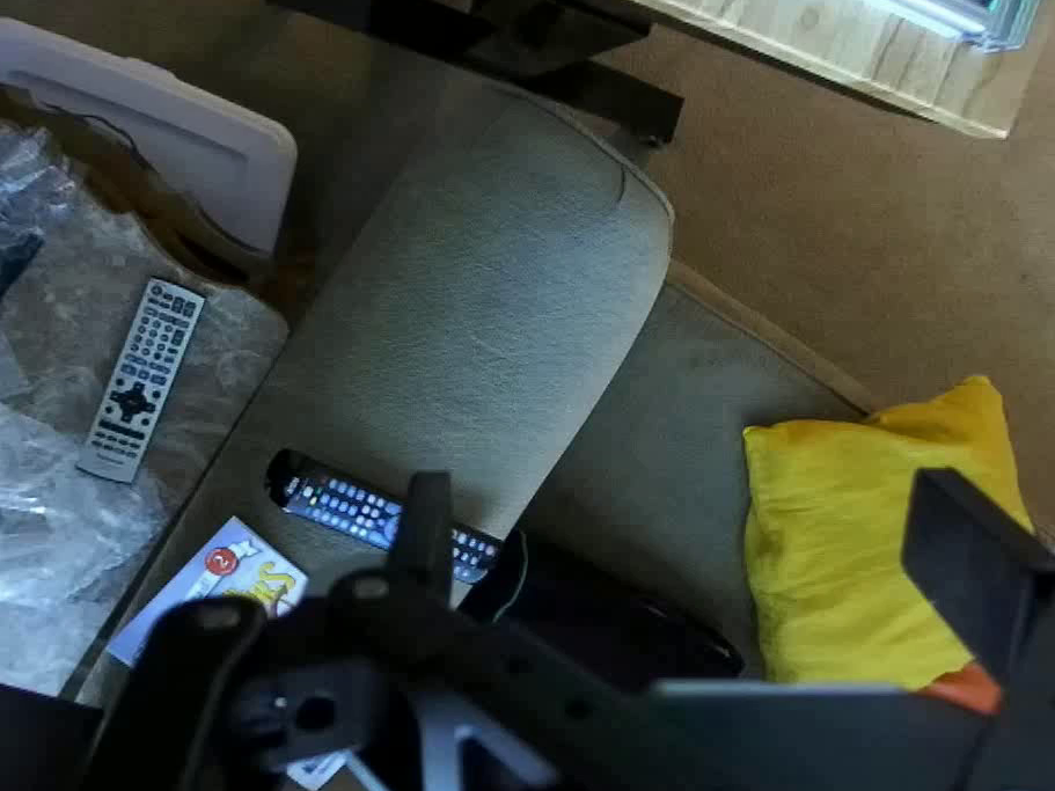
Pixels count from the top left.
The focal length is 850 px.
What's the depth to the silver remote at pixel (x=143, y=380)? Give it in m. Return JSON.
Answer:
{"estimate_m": 0.780}
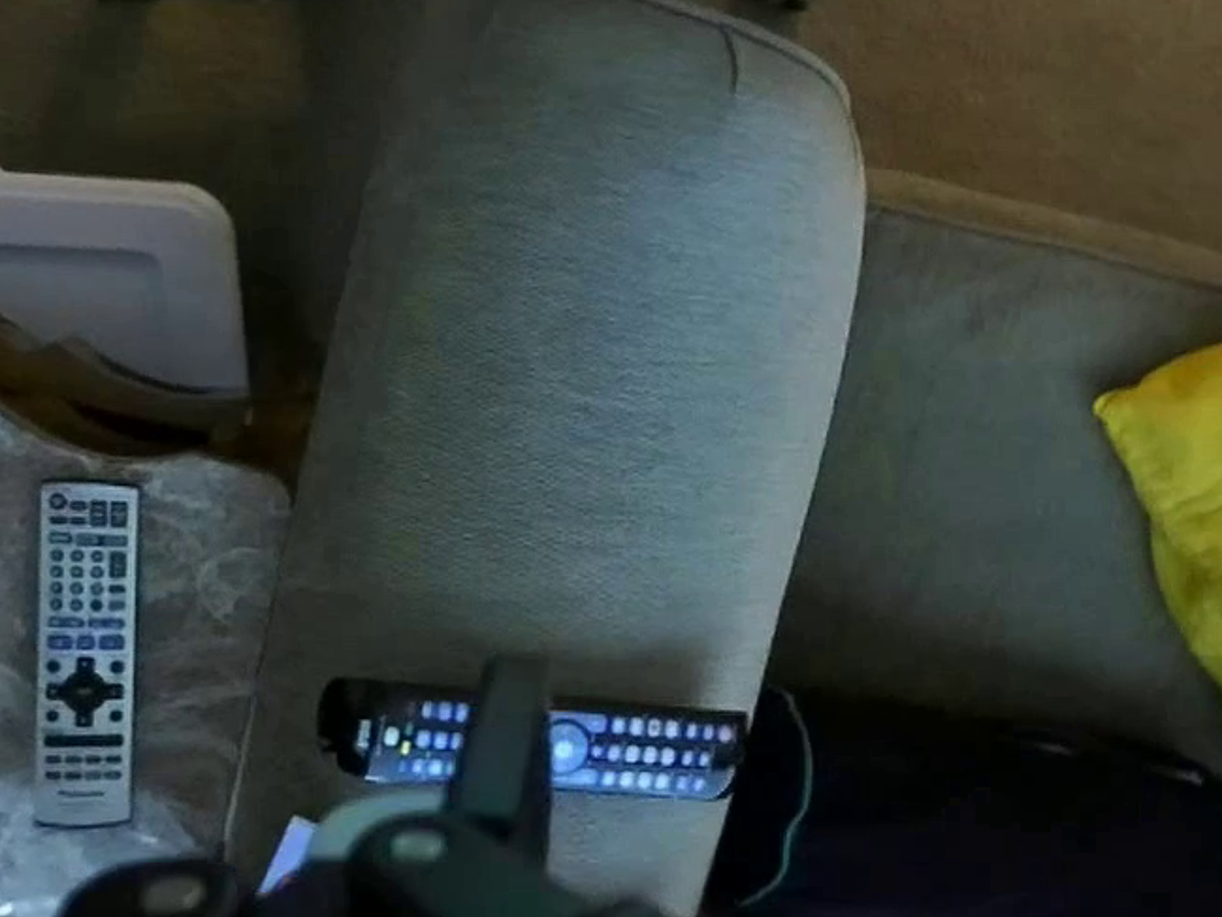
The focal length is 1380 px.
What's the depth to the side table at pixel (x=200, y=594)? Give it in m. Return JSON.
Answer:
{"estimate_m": 0.790}
